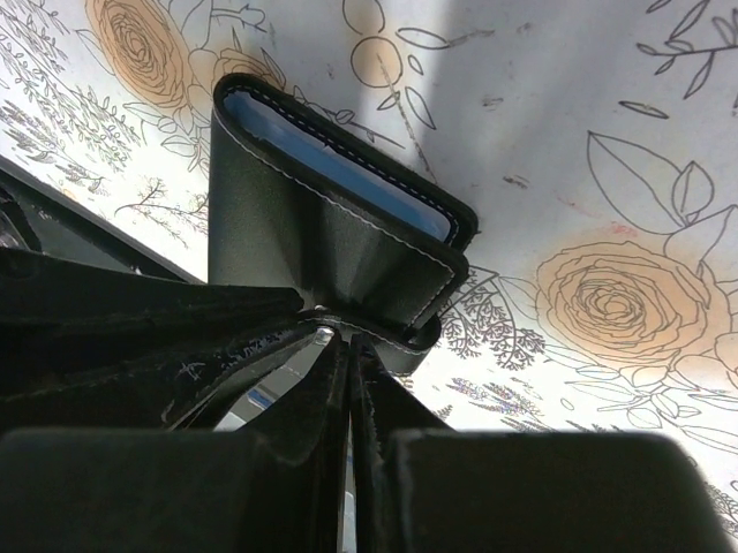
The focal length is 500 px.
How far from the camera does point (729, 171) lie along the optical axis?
8.6cm

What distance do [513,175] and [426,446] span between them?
3.38 inches

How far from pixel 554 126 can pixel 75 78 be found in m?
0.163

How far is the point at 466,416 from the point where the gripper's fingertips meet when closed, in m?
0.067

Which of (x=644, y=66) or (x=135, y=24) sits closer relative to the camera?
(x=644, y=66)

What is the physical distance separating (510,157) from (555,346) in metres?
0.058

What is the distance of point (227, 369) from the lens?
0.357 feet

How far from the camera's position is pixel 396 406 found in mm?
90

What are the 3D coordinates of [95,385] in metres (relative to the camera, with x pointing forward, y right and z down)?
(0.081, -0.046, 0.018)

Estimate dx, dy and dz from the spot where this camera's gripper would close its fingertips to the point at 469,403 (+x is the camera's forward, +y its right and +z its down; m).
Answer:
(0.032, 0.042, 0.026)

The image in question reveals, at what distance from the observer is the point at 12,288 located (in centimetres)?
7.8

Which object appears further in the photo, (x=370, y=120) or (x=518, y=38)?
(x=370, y=120)

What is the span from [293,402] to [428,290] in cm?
4.6

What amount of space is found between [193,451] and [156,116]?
156 mm

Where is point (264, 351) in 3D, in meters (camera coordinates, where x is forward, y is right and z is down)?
(0.121, -0.026, 0.018)

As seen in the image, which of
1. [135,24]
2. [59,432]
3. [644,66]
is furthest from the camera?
[135,24]

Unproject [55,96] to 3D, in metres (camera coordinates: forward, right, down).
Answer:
(0.188, -0.121, -0.070)

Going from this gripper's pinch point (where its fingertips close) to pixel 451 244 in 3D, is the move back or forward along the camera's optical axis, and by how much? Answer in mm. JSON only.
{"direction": "back", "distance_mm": 27}

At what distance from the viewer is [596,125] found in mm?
92

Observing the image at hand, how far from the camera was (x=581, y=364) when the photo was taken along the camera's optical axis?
0.136 metres

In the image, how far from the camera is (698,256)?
9.9 centimetres

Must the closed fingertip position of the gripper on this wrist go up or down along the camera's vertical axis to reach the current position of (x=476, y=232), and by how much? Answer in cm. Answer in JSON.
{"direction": "up", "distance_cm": 3.1}

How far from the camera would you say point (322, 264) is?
0.133m

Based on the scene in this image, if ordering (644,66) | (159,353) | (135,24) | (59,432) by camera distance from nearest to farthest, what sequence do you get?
(59,432)
(644,66)
(159,353)
(135,24)

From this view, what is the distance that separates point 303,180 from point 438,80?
0.124 ft

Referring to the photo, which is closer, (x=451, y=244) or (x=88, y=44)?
(x=451, y=244)

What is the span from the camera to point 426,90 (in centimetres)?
10.5
